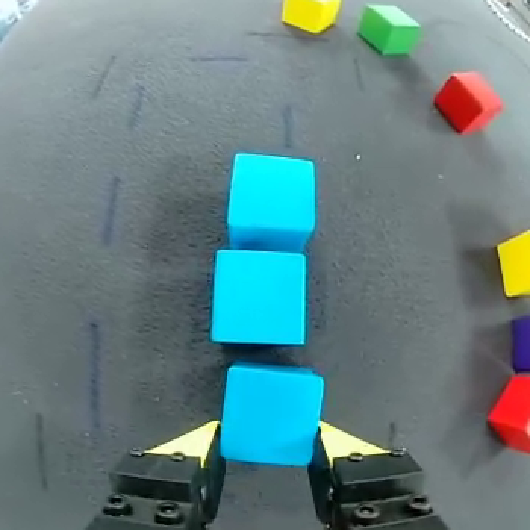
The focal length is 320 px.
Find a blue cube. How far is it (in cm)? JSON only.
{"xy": [273, 403], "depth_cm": 9.2}
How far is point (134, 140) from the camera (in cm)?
14.0
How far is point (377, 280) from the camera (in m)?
0.137
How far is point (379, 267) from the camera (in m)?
0.138
